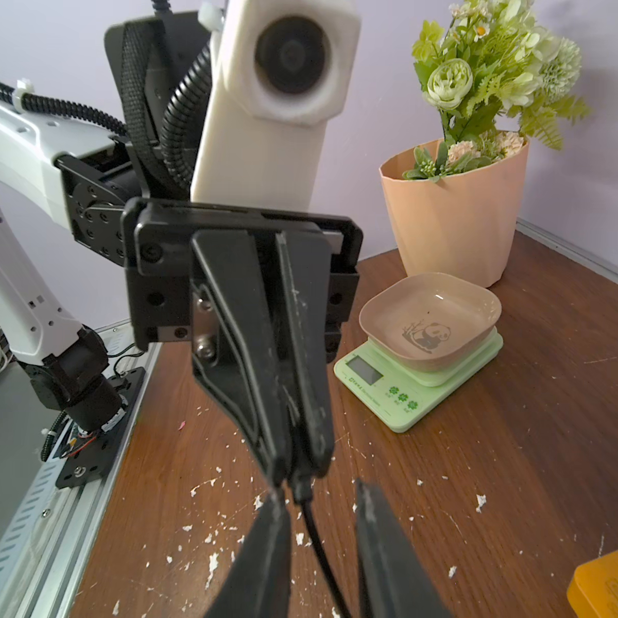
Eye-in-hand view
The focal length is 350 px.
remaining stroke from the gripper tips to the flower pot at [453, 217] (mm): 389
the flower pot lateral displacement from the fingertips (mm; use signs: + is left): -180
